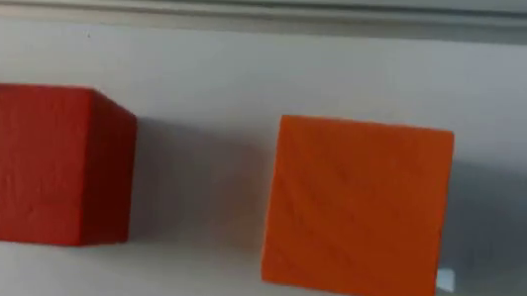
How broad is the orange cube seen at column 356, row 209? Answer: 4.8 centimetres
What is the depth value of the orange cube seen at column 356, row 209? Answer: 17.3 centimetres
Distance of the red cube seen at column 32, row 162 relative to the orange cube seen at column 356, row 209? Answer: 10.2 centimetres
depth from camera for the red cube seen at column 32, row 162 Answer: 19.5 centimetres
